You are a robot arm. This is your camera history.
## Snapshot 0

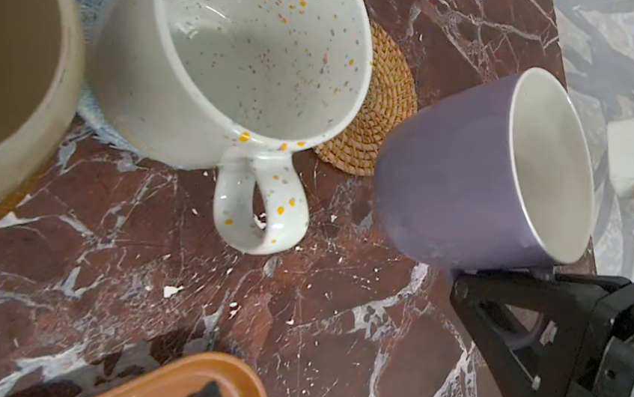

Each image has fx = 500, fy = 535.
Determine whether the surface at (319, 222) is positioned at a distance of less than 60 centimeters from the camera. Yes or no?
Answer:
yes
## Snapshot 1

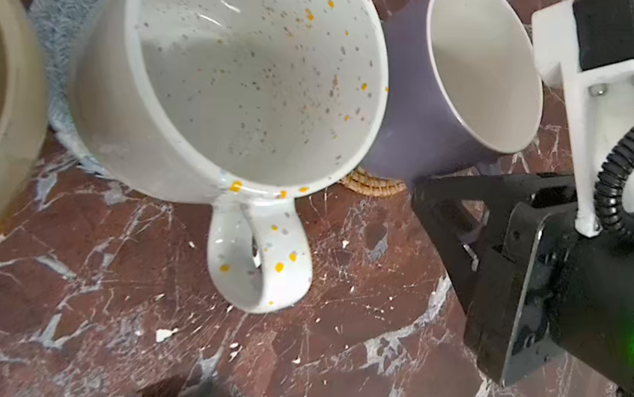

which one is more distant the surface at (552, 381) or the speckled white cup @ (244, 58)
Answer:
the surface at (552, 381)
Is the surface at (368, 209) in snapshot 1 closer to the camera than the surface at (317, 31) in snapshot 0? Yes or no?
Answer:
no
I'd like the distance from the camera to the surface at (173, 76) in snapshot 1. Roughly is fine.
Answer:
25 centimeters
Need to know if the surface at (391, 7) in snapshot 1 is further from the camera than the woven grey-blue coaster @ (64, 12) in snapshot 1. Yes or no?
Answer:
yes
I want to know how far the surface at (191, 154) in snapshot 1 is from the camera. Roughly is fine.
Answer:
16 centimeters
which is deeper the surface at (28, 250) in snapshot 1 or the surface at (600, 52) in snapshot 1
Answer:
the surface at (28, 250) in snapshot 1
